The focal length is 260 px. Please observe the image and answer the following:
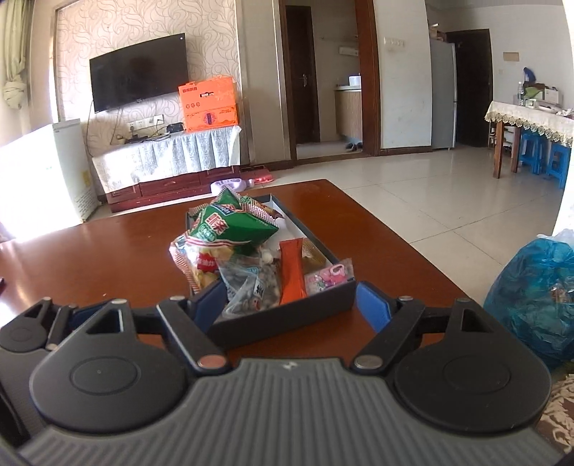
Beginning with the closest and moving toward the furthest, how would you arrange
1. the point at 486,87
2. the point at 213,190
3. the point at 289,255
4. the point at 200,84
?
the point at 289,255, the point at 200,84, the point at 213,190, the point at 486,87

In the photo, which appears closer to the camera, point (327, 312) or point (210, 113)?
point (327, 312)

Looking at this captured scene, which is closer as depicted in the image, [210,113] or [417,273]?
[417,273]

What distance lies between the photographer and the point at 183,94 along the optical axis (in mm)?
1662

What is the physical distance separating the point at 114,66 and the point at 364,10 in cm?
253.8

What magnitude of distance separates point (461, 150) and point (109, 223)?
150.90 inches

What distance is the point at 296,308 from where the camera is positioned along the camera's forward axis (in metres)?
0.25

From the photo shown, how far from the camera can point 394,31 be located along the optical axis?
2.22 meters

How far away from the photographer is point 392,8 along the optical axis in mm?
2088

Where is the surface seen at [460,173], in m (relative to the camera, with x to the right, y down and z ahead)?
(1.614, -0.457, 2.157)

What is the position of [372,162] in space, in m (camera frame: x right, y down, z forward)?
(0.826, -0.595, 2.580)

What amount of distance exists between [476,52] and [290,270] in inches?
194.28

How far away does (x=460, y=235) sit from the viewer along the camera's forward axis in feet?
4.05

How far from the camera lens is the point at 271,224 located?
0.977 feet

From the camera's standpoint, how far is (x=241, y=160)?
2378mm

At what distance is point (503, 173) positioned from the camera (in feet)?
7.01

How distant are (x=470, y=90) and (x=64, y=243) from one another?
505.0 centimetres

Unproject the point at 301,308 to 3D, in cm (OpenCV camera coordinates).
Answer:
(1.0, 8.7, 25.7)

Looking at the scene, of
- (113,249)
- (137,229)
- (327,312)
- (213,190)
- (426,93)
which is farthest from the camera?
(426,93)

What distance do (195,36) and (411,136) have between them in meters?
2.55

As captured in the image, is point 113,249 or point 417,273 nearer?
point 417,273

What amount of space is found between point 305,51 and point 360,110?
122.5 cm

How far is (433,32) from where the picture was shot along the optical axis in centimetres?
233.2
